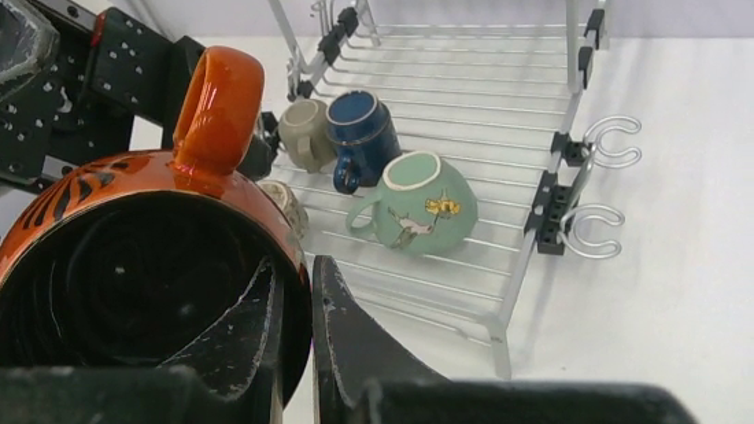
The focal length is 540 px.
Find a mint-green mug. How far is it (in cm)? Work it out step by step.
Position in the image: (422, 202)
Edge pixels: (388, 247), (454, 168)
Size in the image = √((454 − 388)² + (247 − 168)²) = 103 px
True size ≈ 8.8 cm
Depth = focal length × true size ÷ size in the image = 540 × 8.8 ÷ 103 = 46.1 cm
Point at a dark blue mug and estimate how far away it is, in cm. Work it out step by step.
Position in the image: (362, 133)
Edge pixels: (334, 144), (397, 137)
Size in the image = √((397 − 334)² + (144 − 137)²) = 63 px
True size ≈ 6.2 cm
Depth = focal length × true size ÷ size in the image = 540 × 6.2 ÷ 63 = 53.1 cm
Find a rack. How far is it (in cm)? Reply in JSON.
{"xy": [484, 93], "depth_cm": 63.4}
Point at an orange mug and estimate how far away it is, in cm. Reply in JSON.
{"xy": [137, 250], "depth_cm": 14.9}
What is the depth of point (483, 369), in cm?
43.1
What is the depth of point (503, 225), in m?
0.51
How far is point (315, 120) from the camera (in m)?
0.55
